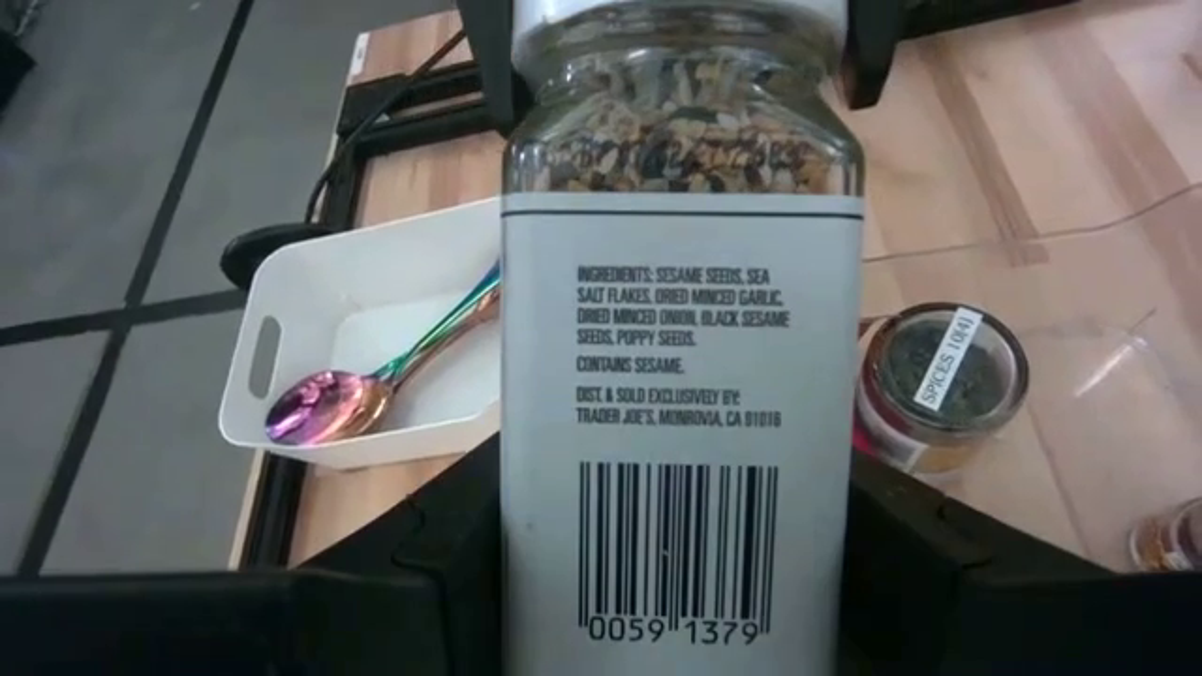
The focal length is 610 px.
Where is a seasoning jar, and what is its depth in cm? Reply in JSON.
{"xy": [941, 391], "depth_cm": 23.3}
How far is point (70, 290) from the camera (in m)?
1.97
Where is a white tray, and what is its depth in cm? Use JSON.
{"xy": [352, 291], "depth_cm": 44.1}
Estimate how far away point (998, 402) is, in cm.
22.8
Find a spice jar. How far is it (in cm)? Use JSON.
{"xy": [1167, 536], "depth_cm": 26.2}
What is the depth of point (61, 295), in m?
1.97
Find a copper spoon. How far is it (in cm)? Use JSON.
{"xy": [331, 406], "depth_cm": 37.9}
